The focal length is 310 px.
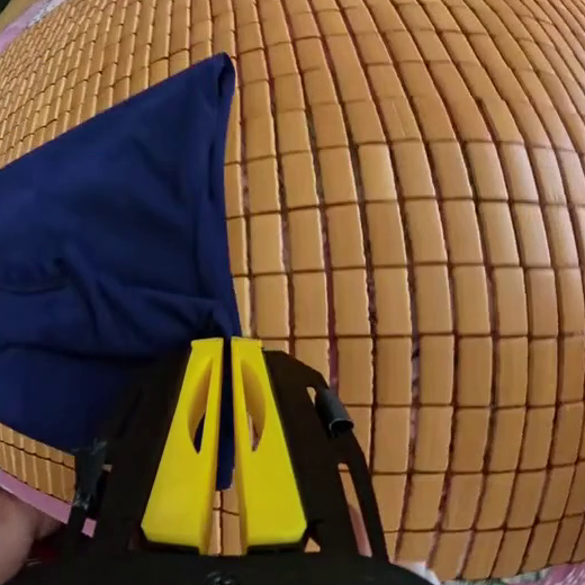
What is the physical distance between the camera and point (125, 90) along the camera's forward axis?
0.285 metres

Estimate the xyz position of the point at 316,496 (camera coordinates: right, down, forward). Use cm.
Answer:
(0.7, 4.4, 6.1)

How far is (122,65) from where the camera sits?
0.967 ft

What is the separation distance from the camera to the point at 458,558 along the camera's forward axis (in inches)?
6.25

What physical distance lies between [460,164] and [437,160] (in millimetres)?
17

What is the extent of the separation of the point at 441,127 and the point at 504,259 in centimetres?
9.9

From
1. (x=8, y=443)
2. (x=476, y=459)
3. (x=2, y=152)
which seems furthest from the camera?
(x=2, y=152)

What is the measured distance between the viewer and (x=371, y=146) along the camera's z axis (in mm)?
212

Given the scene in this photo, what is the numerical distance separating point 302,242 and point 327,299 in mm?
41

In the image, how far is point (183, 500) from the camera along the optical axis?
0.180 ft

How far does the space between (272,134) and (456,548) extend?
324 mm

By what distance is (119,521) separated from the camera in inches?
1.81

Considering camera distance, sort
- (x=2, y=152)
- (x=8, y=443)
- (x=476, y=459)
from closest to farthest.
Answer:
1. (x=476, y=459)
2. (x=8, y=443)
3. (x=2, y=152)

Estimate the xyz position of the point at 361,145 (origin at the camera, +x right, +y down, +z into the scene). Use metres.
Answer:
(0.051, -0.103, 0.213)

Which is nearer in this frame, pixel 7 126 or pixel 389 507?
pixel 389 507

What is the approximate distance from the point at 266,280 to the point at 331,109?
139 millimetres

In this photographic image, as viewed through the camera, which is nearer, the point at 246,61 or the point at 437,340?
the point at 437,340

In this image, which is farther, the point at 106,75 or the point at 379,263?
the point at 106,75

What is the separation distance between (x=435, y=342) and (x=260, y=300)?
11.5cm

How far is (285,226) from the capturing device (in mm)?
215

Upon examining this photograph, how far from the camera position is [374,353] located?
0.635 ft

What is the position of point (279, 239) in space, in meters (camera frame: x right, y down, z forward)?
(-0.008, -0.036, 0.214)

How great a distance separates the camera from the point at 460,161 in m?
0.198
